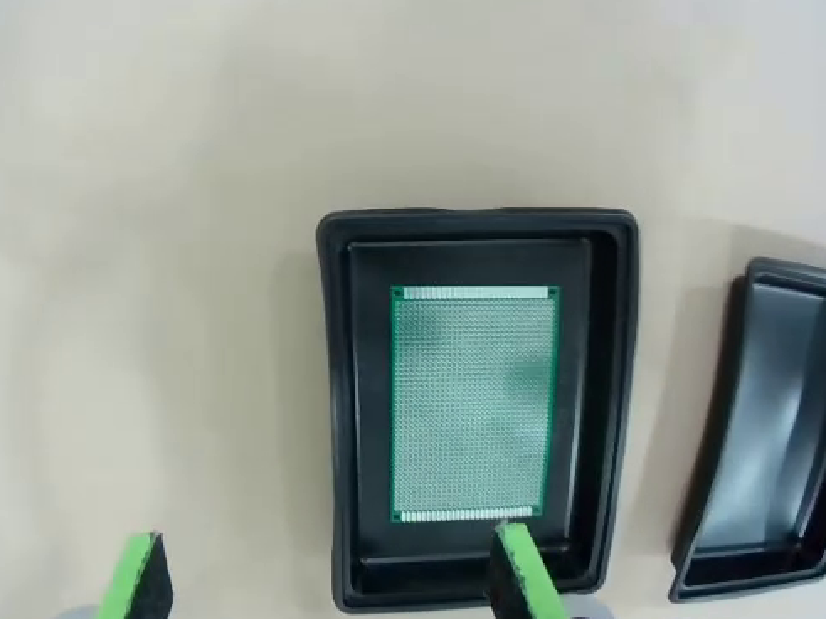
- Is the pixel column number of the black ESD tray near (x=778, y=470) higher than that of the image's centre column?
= yes
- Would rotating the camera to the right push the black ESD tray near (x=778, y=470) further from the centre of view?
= no
